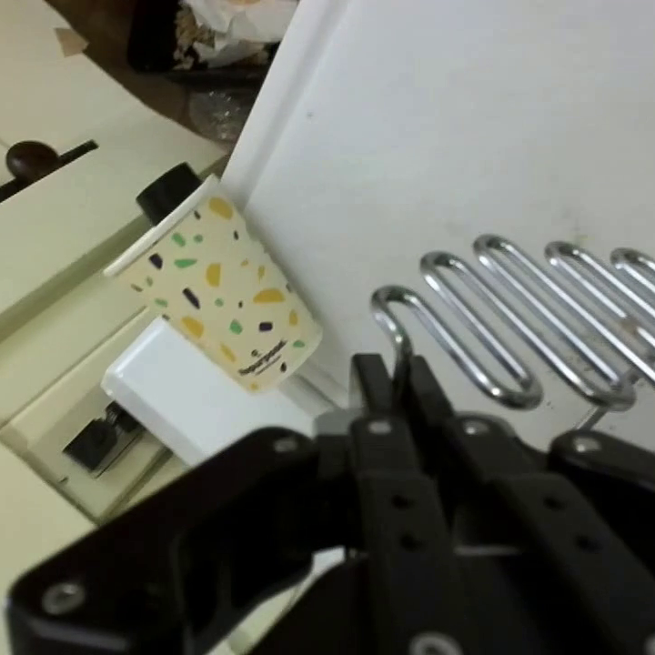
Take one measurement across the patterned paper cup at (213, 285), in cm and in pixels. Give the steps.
Physical size: about 11.3 cm
Endpoints: (159, 224), (291, 373)
Size in the image = sqrt((291 - 159)^2 + (373 - 224)^2) = 199 px
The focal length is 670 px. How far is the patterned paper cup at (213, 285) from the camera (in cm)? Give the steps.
Depth = focal length * physical size / size in the image = 670 * 11.3 / 199 = 38.0 cm
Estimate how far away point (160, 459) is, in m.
0.53
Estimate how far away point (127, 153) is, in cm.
69.6
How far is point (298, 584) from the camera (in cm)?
12.6
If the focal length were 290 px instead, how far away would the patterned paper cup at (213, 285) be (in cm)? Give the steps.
Depth = focal length * physical size / size in the image = 290 * 11.3 / 199 = 16.5 cm
